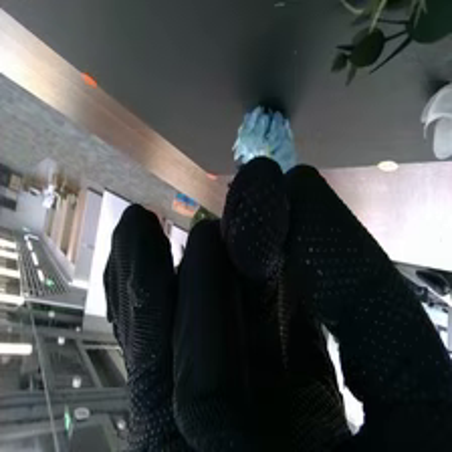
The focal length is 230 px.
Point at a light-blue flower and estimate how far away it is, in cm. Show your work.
Location: (265, 138)
Edge pixels: (236, 133), (292, 141)
Span in pixels = √((292 − 236)² + (141 − 133)²) = 57 px
Physical span ≈ 4.1 cm
Depth = focal length × physical span ÷ span in pixels = 230 × 4.1 ÷ 57 = 16.5 cm
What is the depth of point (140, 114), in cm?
23.2
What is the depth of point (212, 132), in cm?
21.9
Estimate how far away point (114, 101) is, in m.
0.230
